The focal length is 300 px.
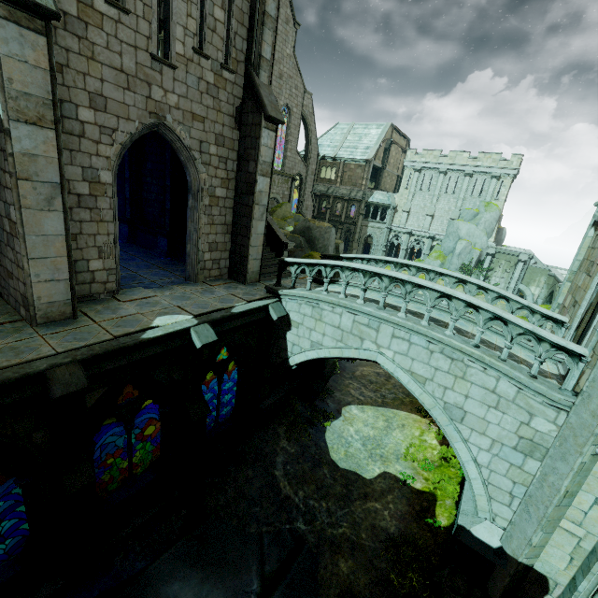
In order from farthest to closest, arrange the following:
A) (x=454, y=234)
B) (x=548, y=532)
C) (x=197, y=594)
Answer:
(x=454, y=234)
(x=197, y=594)
(x=548, y=532)

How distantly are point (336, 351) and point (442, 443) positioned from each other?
708cm

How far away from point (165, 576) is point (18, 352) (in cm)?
713

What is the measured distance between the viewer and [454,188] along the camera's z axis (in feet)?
133

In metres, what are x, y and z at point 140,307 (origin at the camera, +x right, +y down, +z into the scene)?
(-4.51, 0.25, 8.51)

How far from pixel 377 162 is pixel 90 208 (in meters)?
45.0

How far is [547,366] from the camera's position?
898 centimetres

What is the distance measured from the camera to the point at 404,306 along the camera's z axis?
880 cm

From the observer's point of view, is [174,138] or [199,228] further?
[199,228]

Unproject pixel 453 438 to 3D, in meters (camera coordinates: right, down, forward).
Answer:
(4.38, 3.96, 8.48)

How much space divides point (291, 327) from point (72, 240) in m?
7.06

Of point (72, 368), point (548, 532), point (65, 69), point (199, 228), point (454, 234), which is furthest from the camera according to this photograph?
point (454, 234)

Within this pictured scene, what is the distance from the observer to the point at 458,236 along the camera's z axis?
39.1 metres

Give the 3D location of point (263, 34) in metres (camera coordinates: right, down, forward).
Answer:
(-1.15, -8.66, 9.77)

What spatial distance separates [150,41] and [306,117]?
1290 inches

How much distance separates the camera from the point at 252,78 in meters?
9.97

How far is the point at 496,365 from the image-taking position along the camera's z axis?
742 centimetres

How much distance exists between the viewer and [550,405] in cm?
706

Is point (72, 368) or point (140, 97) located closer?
point (72, 368)

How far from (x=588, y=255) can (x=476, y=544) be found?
34.0 feet

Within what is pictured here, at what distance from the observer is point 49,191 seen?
6.22 m

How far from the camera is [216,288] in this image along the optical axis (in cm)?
1110

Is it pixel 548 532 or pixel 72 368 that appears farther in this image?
pixel 548 532
